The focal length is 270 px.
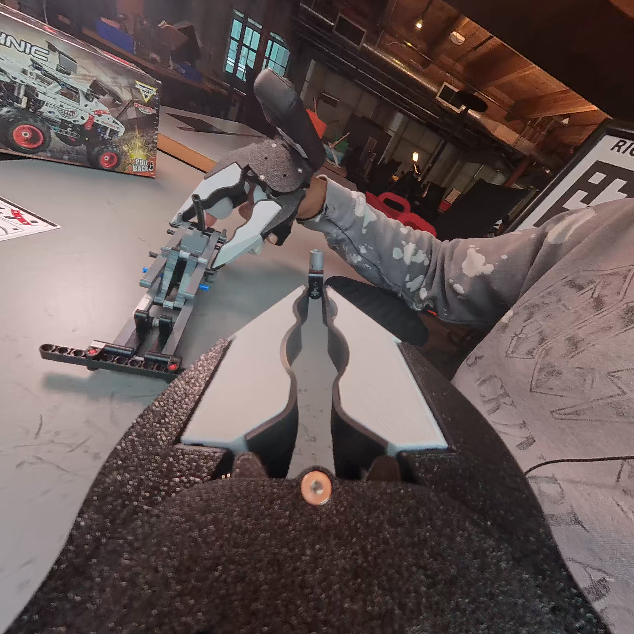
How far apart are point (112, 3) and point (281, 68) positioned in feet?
10.533

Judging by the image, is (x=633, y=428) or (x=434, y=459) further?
(x=633, y=428)

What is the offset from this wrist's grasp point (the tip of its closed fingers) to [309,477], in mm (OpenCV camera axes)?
(-2, 47, -99)

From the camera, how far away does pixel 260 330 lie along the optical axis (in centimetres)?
10.1

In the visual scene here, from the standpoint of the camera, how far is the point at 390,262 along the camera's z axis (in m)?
0.416

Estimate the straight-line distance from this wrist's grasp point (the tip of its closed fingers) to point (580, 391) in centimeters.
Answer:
21.4

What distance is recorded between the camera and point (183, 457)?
61mm

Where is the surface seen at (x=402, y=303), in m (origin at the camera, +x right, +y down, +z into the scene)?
(0.151, -0.024, 0.470)

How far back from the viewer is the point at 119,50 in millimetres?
2079

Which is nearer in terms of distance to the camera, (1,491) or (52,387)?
(1,491)

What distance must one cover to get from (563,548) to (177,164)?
2.593 feet

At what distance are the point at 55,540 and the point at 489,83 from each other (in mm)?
6881

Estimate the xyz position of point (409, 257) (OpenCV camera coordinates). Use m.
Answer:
(0.145, -0.093, 0.416)

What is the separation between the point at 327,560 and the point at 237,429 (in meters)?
0.034

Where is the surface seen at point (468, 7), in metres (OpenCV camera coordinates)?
(1.567, -3.210, 2.758)

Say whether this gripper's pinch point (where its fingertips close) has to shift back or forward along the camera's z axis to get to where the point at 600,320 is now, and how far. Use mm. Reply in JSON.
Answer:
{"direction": "forward", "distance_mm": 61}

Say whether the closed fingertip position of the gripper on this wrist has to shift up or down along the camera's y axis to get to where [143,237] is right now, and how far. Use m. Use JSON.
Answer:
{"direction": "up", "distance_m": 0.084}

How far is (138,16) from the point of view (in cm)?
212.2

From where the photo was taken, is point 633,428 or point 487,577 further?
point 633,428

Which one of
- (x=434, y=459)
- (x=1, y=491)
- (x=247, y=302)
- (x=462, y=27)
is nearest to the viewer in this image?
(x=434, y=459)

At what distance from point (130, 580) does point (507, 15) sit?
455.4 centimetres

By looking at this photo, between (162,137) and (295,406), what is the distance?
2.478 ft

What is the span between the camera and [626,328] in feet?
0.645

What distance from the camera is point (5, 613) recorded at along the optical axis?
4.06 inches

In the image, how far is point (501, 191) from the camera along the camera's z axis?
101.5 cm

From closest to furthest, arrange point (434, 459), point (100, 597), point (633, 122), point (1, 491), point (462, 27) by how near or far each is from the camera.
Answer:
point (100, 597) < point (434, 459) < point (1, 491) < point (633, 122) < point (462, 27)

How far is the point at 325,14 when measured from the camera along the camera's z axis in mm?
4489
